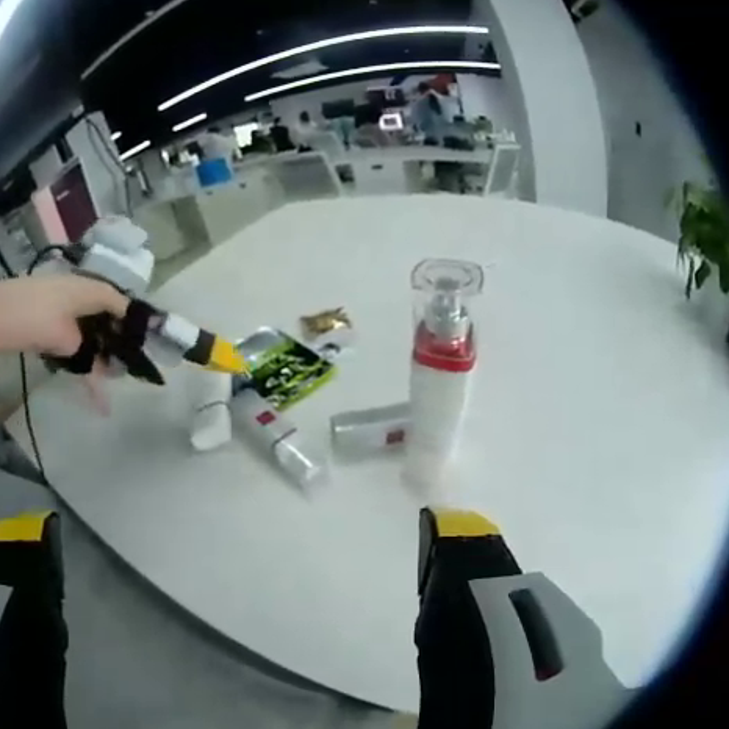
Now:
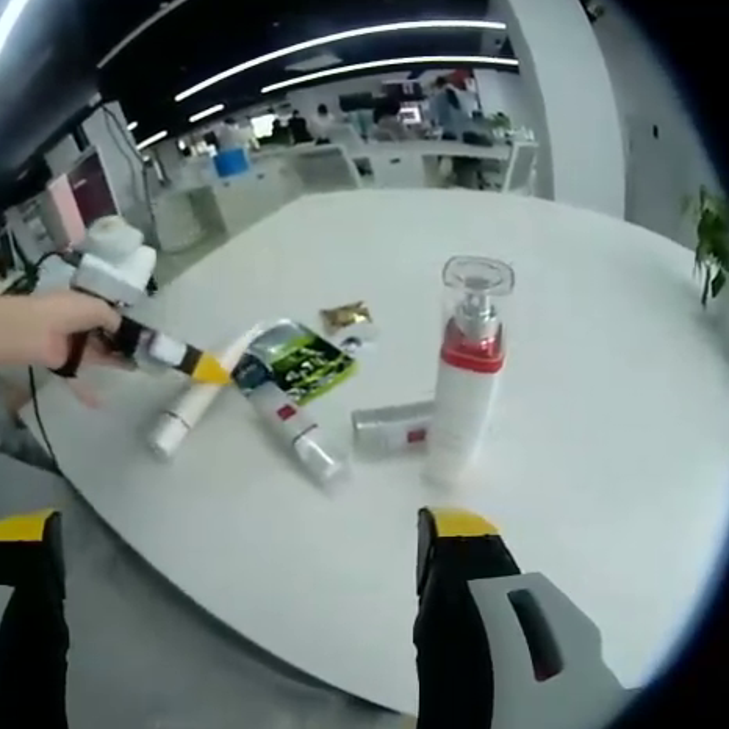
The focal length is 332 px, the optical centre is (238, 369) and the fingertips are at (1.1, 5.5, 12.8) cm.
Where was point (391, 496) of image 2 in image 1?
[371, 498]
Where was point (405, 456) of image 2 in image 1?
[384, 457]
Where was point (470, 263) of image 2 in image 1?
[441, 266]
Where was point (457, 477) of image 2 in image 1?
[437, 478]
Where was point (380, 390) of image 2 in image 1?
[359, 393]
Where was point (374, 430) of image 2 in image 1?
[352, 433]
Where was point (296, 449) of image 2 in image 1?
[276, 454]
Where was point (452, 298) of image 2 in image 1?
[423, 300]
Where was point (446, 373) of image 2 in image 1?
[419, 373]
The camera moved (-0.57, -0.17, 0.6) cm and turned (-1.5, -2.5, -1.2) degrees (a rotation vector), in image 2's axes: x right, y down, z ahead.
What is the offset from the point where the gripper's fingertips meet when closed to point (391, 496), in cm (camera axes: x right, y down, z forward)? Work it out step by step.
In image 1: (371, 498)
Lens distortion: too large to triangulate
Depth ≈ 22.4 cm
Right of the camera ≈ 11.9 cm
Down from the camera ≈ 9.9 cm
Offset = (right, down, depth) - fingertips = (11.9, 9.9, 22.4) - (1.1, 5.5, 12.8) = (10.8, 4.4, 9.6) cm
Between the fingers? no
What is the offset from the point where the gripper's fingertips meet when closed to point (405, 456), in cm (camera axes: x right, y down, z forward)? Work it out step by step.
In image 1: (384, 457)
Lens distortion: too large to triangulate
Depth ≈ 24.6 cm
Right of the camera ≈ 14.0 cm
Down from the camera ≈ 7.3 cm
Offset = (right, down, depth) - fingertips = (14.0, 7.3, 24.6) - (1.1, 5.5, 12.8) = (12.9, 1.8, 11.8) cm
Between the fingers? no
